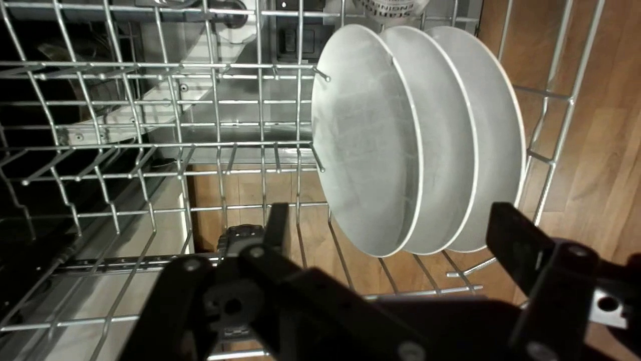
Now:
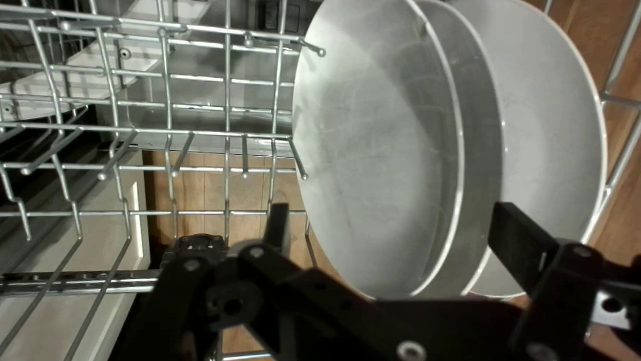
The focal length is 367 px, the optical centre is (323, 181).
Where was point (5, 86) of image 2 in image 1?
[100, 118]
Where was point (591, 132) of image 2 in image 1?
[512, 123]
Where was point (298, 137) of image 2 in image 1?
[317, 142]
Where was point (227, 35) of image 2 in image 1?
[259, 69]
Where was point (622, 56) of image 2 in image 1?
[556, 63]
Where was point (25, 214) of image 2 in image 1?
[115, 214]
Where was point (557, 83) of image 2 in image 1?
[490, 91]
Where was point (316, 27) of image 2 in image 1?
[325, 59]
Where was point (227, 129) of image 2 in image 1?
[262, 139]
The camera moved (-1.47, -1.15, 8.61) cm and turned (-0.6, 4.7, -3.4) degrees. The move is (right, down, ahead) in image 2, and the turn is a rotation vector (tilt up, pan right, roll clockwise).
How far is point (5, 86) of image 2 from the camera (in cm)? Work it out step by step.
Match in image 1: (100, 118)
Lens distortion: small
Corrected for the turn = (100, 118) rotated by (0.6, -4.7, 3.4) degrees = (61, 96)
Disparity in x = 61 - 5 = 56 px
Pixels from centre = 61 - 323 = -262 px
Depth = (focal length * move right - pixels from centre * move ahead) / disparity = (367 * (-1.47) - (-262) * 8.61) / 56 = (-539.49 - (-2255.82)) / 56 = 1716.33 / 56 = 30.6 cm
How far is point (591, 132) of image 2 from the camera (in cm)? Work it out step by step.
Match in image 1: (512, 123)
Lens distortion: small
Corrected for the turn = (512, 123) rotated by (0.6, -4.7, 3.4) degrees = (479, 131)
Disparity in x = 479 - 591 = -112 px
Pixels from centre = 479 - 323 = 156 px
Depth = (focal length * move right - pixels from centre * move ahead) / disparity = (367 * (-1.47) - 156 * 8.61) / (-112) = (-539.49 - 1343.16) / (-112) = -1882.65 / (-112) = 16.8 cm
